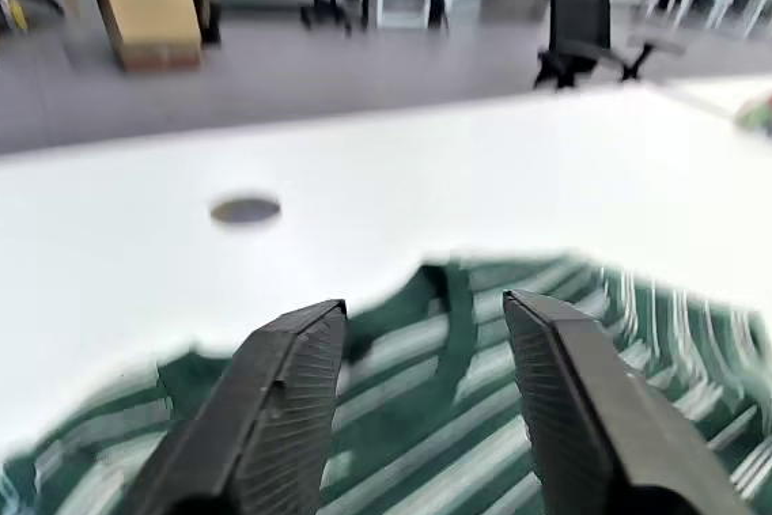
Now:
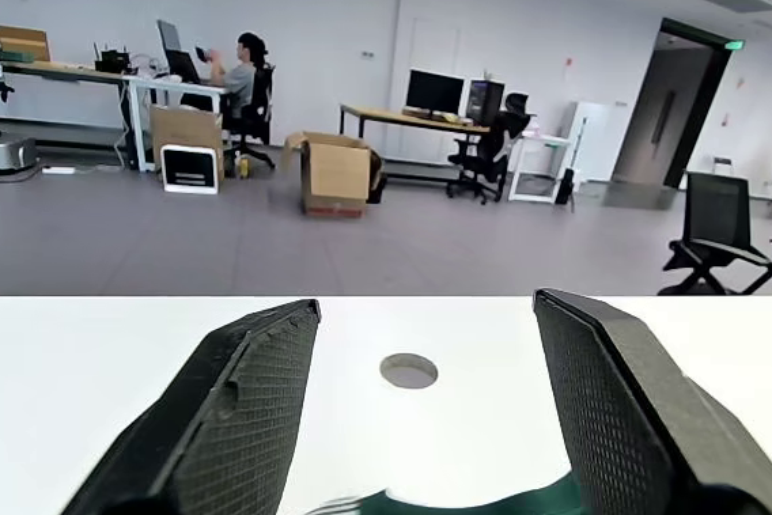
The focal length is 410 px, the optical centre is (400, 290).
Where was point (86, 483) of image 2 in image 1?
on the gripper
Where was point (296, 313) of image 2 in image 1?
on the gripper
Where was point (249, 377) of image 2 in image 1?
on the gripper
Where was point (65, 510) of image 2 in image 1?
on the gripper
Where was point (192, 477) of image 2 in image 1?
on the gripper
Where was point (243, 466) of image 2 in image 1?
on the gripper
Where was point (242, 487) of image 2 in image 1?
on the gripper
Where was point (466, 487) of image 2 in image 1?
hidden
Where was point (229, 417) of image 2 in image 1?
on the gripper
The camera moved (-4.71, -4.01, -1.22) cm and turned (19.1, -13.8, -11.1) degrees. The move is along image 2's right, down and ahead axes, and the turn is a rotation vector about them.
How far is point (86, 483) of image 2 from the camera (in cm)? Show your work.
Match in image 1: it moves with the camera, so can't triangulate
Estimated depth: about 5.0 cm
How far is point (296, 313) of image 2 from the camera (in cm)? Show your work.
Match in image 1: it moves with the camera, so can't triangulate
Estimated depth: about 8.9 cm
